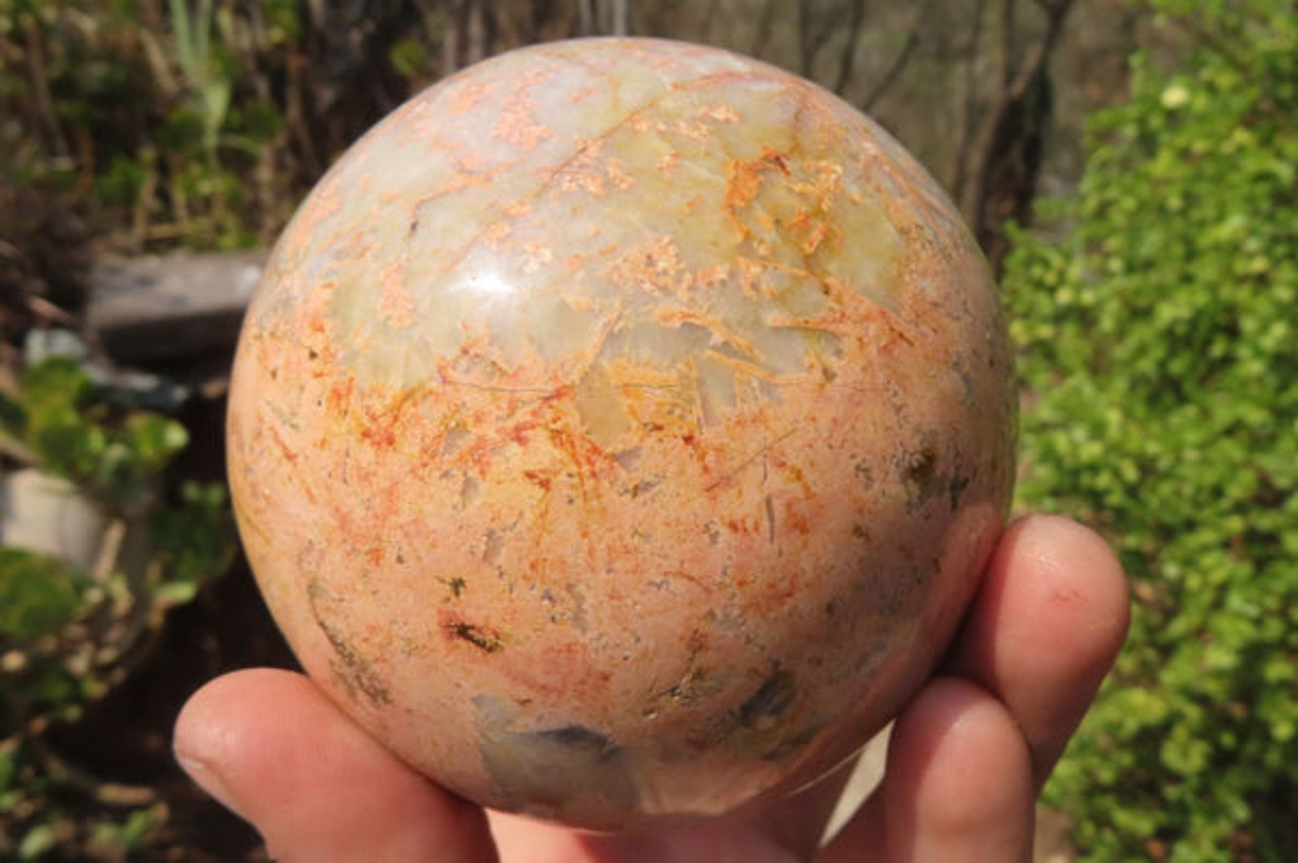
Looking through the camera, the feldspar sphere @ (619, 429) is about 7.5 inches away.
Measured from the camera, the point at (987, 409) is 8.3 inches away.
Along the camera's viewing axis, the point at (535, 556) is 7.5 inches out.
In this image, the depth of the point at (630, 742) is roughly 7.9 inches.
